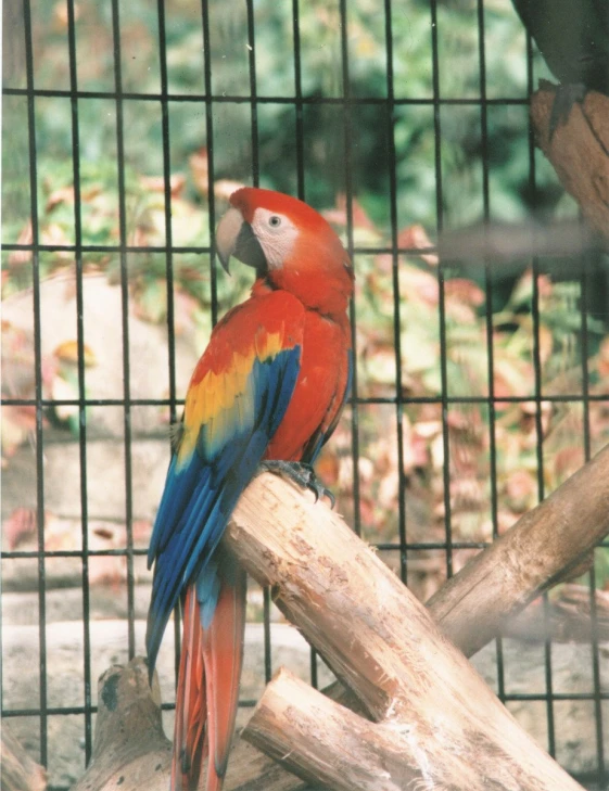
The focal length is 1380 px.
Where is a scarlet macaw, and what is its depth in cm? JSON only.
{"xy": [229, 444], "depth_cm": 140.7}
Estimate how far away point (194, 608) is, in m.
1.43
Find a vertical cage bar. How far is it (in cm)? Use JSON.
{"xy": [537, 379], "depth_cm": 160.1}
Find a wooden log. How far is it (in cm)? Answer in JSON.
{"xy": [379, 653], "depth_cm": 131.3}
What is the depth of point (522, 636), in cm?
159.1
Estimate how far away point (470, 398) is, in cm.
159.1
